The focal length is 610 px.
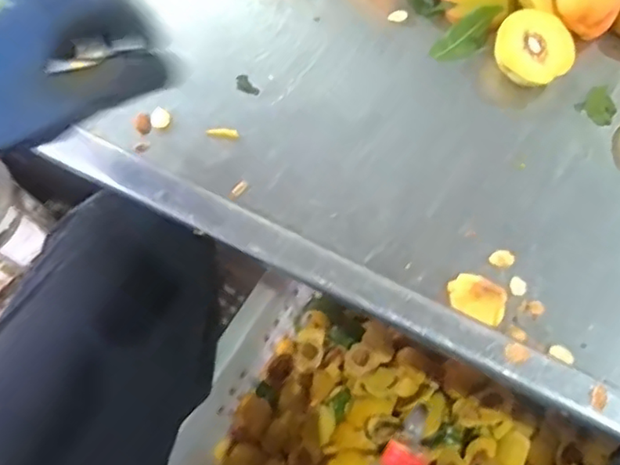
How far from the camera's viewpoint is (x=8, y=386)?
0.390 m

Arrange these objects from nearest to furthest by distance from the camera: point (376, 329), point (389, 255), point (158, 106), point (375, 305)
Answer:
point (375, 305)
point (389, 255)
point (158, 106)
point (376, 329)

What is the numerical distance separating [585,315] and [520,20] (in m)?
0.213

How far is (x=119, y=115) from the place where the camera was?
0.440m

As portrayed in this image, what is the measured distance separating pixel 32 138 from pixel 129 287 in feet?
0.473

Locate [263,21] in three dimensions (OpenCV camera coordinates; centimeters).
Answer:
(-3.5, -16.2, 47.2)

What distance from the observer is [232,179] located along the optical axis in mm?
428

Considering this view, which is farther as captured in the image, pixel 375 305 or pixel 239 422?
pixel 239 422

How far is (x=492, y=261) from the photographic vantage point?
395mm

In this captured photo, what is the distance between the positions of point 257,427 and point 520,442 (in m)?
0.249

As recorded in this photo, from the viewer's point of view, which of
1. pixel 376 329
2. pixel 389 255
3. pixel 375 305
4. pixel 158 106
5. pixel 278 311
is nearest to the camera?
pixel 375 305

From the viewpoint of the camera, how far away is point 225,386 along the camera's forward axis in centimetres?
53.9

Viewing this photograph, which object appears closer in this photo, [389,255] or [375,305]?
[375,305]

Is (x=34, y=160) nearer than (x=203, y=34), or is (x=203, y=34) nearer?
(x=203, y=34)

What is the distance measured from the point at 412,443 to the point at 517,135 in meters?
0.221

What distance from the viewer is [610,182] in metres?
0.411

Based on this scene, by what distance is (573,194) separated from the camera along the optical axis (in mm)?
408

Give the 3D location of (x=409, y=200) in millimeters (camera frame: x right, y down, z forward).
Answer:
(68, -21, 411)

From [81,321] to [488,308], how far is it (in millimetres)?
250

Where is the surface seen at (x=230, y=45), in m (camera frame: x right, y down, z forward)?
(-0.059, -0.140, 0.464)

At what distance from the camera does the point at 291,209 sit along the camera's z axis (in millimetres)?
413

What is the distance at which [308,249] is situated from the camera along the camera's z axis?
351 millimetres

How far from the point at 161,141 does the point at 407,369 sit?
0.315 meters
